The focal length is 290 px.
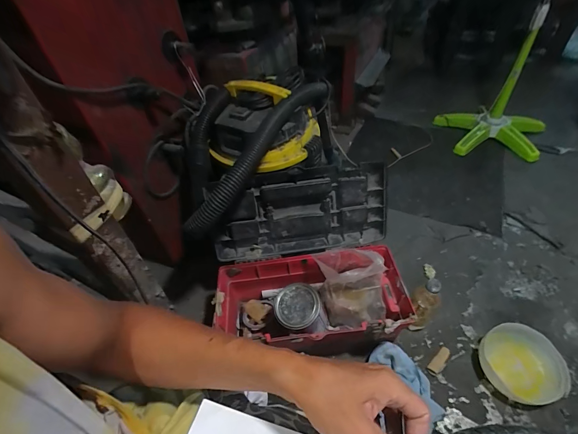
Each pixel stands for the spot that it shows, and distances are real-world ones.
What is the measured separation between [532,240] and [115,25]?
126.0cm

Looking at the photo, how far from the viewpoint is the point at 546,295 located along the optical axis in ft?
2.583

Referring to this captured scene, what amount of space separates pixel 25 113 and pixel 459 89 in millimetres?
1882

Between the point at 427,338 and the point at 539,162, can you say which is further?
the point at 539,162

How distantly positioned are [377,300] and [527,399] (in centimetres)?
36.5

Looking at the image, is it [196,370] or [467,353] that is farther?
[467,353]

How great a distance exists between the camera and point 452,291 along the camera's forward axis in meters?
0.823

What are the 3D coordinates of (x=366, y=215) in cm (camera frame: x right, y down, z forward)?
(19.3, -0.4, 73.1)

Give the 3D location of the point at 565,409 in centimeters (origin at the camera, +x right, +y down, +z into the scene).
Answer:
(58.3, 40.6, 61.6)

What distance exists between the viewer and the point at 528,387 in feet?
2.088

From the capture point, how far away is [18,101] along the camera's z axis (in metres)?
0.246

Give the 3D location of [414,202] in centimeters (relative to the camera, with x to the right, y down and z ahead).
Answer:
(45.5, -5.1, 105.7)

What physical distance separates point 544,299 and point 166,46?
1.176m

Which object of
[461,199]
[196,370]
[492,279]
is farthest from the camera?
[461,199]

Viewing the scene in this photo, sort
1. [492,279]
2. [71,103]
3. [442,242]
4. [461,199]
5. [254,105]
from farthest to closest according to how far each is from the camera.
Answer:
[461,199], [442,242], [492,279], [254,105], [71,103]

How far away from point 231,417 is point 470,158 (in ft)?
4.279

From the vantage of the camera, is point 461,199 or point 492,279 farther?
point 461,199

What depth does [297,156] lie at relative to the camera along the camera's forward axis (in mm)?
717

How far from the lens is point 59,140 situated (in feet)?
0.922

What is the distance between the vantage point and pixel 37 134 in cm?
26.3

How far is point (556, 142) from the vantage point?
1.258m

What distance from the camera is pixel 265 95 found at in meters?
0.697

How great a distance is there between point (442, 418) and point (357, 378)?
52.8cm
